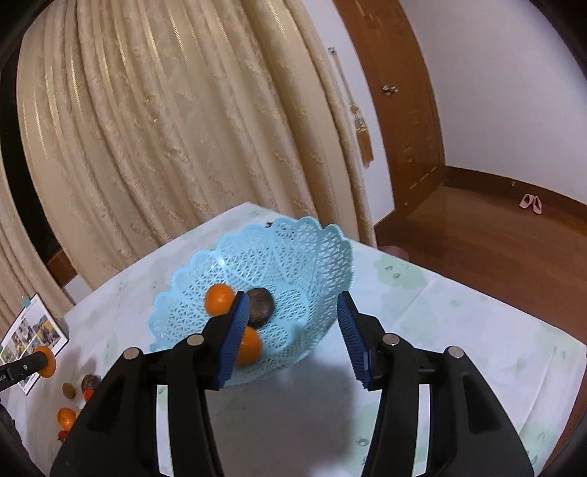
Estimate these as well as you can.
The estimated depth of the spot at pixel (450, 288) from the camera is 17.0 centimeters.
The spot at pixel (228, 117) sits 65.6 centimeters from the camera.
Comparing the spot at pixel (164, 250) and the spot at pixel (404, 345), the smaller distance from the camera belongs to the spot at pixel (404, 345).
